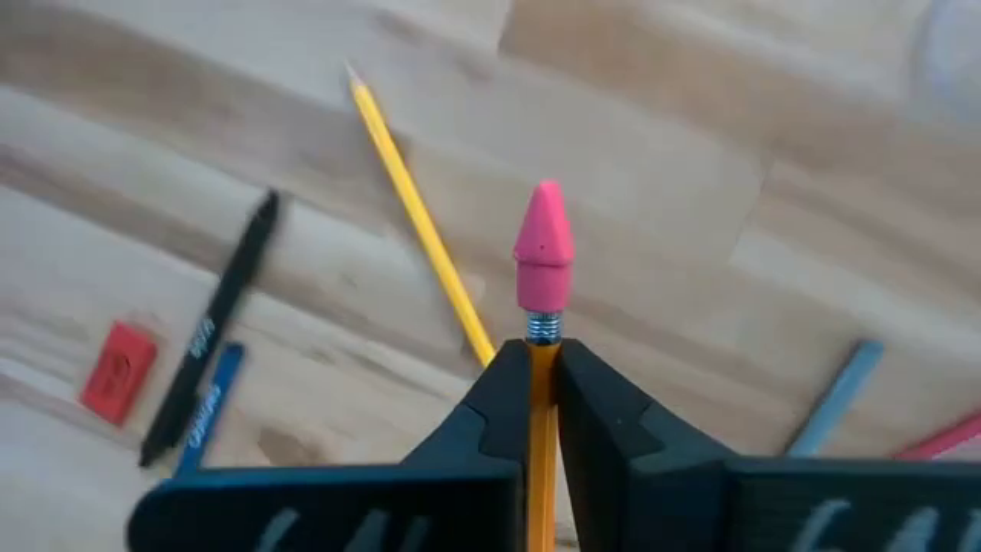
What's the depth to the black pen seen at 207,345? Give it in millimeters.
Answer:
225 mm.
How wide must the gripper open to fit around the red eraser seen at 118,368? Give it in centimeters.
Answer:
2.5 cm.
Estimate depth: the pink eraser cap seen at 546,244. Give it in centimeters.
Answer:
9.5 cm.
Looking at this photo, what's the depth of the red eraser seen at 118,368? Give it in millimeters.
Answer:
234 mm.
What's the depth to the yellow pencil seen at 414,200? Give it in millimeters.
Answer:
209 mm.
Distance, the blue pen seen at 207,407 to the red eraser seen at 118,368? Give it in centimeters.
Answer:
4.9 cm.
